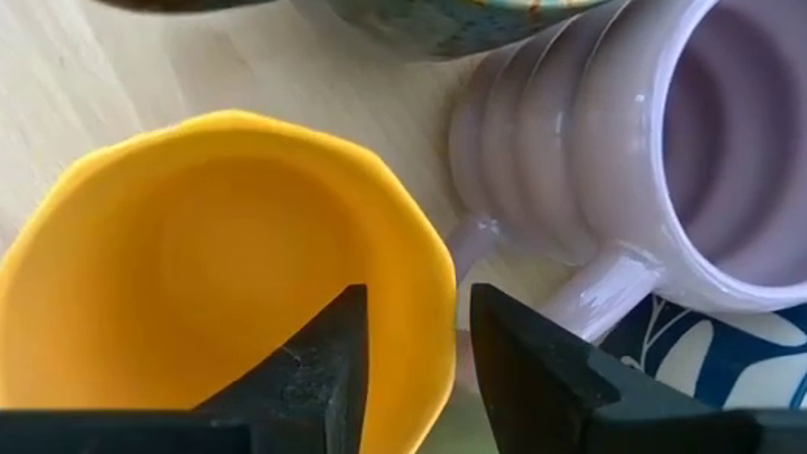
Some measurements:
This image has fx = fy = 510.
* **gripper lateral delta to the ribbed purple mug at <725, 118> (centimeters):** right: 10
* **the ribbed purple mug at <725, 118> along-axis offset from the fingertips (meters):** 0.06
